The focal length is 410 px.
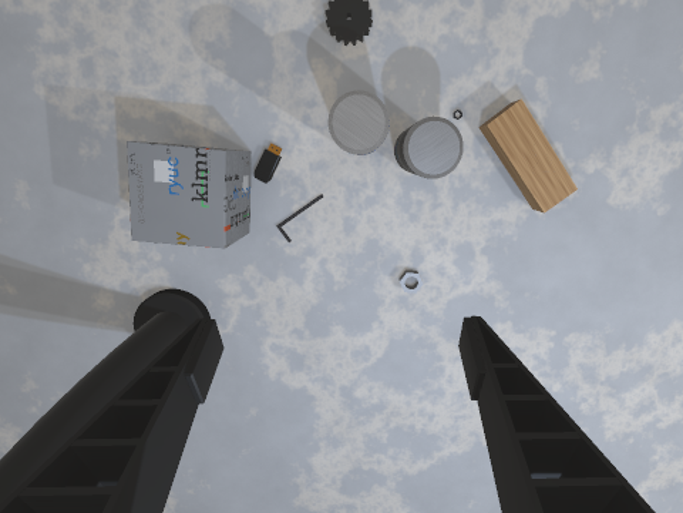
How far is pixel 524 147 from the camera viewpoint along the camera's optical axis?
436mm

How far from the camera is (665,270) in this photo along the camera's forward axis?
492 mm

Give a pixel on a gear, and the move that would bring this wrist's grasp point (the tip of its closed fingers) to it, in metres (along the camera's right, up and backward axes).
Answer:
(352, 26), offset (0.012, 0.271, -0.305)

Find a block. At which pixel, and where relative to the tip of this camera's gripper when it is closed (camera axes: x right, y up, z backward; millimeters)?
[528, 157], offset (209, 135, -306)

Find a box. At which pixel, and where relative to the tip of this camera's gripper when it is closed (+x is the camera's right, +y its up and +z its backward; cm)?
(188,194), offset (-14.9, 8.5, -28.3)

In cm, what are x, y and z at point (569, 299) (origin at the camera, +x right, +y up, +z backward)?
(30.0, -5.7, -50.9)

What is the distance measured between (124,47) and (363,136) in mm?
312

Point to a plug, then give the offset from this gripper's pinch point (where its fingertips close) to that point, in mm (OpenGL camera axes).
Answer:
(268, 163), offset (-84, 133, -351)

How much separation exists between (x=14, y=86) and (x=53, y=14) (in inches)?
3.58

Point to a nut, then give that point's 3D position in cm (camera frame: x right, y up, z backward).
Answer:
[416,285], at (9.5, -3.7, -50.9)

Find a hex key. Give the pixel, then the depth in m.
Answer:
(296, 214), 0.502 m

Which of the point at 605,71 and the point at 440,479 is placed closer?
the point at 605,71

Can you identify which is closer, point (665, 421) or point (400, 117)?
point (400, 117)

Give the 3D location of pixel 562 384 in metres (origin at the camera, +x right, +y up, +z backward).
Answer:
(0.306, -0.176, -0.538)

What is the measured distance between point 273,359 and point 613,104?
526mm

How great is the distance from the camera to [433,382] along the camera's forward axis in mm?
549

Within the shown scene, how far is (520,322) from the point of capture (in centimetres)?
52.1

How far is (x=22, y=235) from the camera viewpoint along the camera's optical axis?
1.753 feet

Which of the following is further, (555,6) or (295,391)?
(295,391)

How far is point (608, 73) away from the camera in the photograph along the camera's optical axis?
44.3cm

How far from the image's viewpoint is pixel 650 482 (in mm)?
567

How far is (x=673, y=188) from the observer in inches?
18.41

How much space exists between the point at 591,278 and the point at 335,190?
1.140 feet
